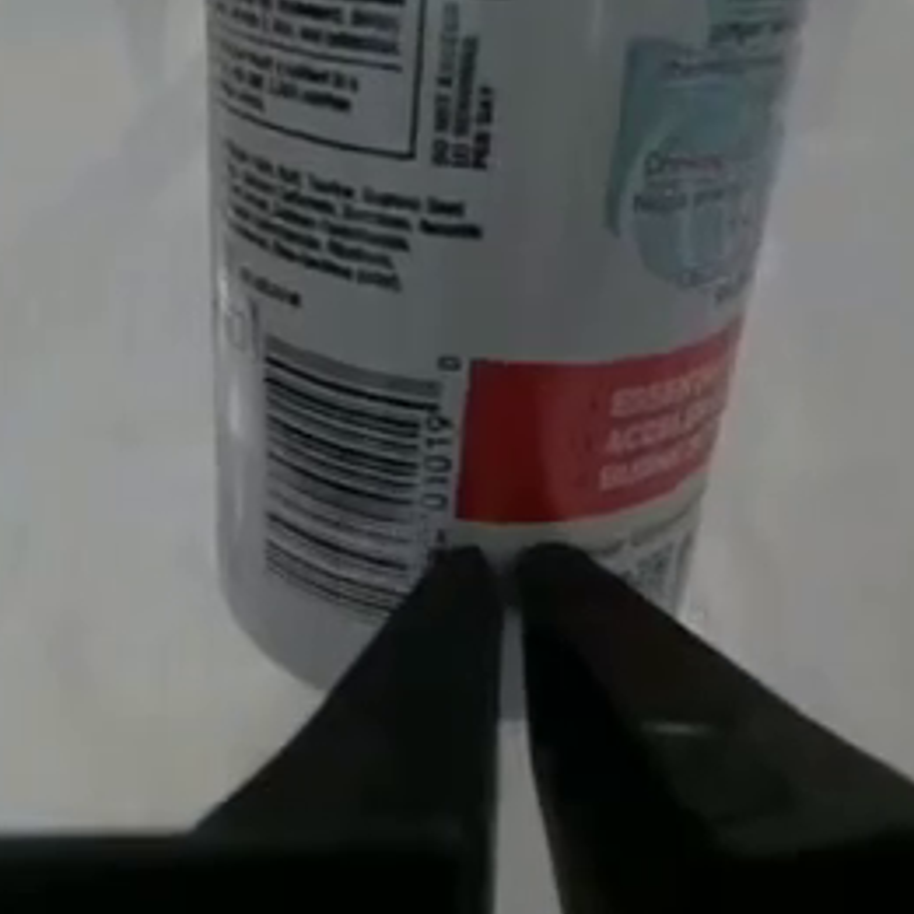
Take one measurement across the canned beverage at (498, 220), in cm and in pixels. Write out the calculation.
Physical span ≈ 5.0 cm
Edge pixels: (218, 220), (761, 220)
Span in the image = 761 - 218 = 543 px
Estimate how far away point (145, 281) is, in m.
0.250
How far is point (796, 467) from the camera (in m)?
0.210
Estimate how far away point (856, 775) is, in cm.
6.5
